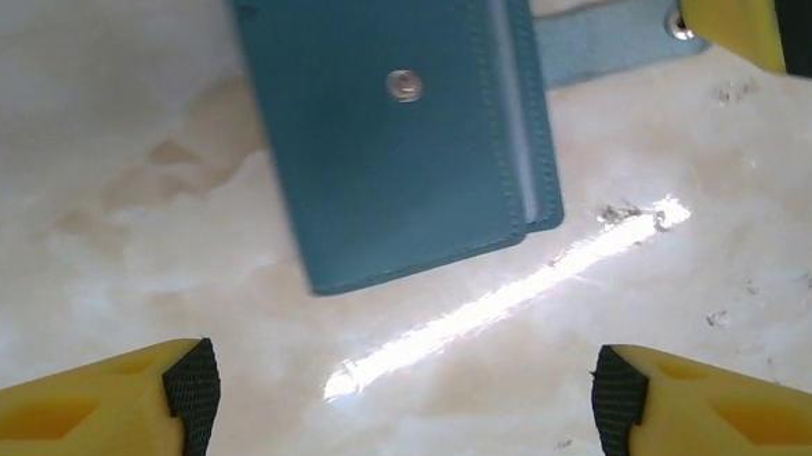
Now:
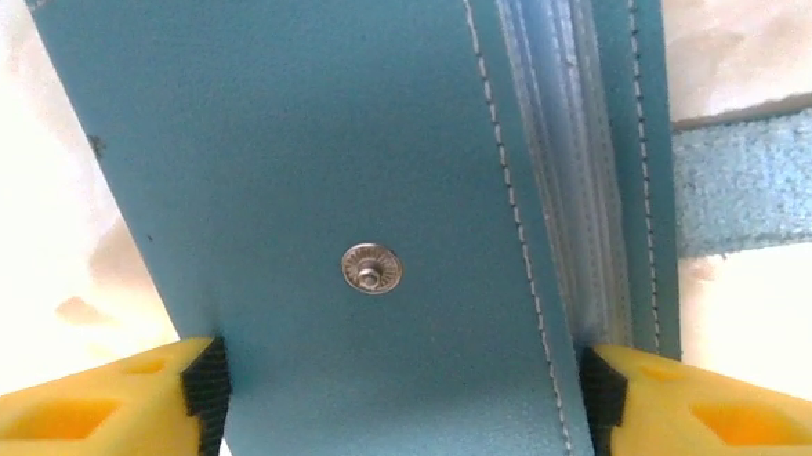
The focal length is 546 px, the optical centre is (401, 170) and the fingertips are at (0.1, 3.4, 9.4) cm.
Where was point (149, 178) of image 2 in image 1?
[279, 33]
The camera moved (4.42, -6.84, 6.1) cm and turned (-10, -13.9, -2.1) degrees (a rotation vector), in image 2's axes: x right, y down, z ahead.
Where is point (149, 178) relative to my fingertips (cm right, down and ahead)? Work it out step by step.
Same point in image 1: (279, 33)
Lens distortion: small
Corrected for the turn = (279, 33) rotated by (10, 13.9, 2.1) degrees = (418, -72)
Parallax in x = 418 - 149 = 269 px
Pixels from centre = 418 - 401 = 17 px
Depth = (focal length · move right - pixels from centre · move ahead) / parallax = (546 · 4.42 - 17 · 6.1) / 269 = (2413.32 - 103.7) / 269 = 2309.62 / 269 = 8.6 cm
Right of the camera = (x - centre x) · depth / focal length = (149 - 401) · 8.6 / 546 = -4.0 cm
Down from the camera = (y - centre y) · depth / focal length = (178 - 170) · 8.6 / 546 = 0.1 cm
From the fingertips = (right, down, depth) - fingertips = (-4.0, 0.1, 8.6) - (0.1, 3.4, 9.4) = (-4.1, -3.3, -0.8) cm
Between the fingers? no
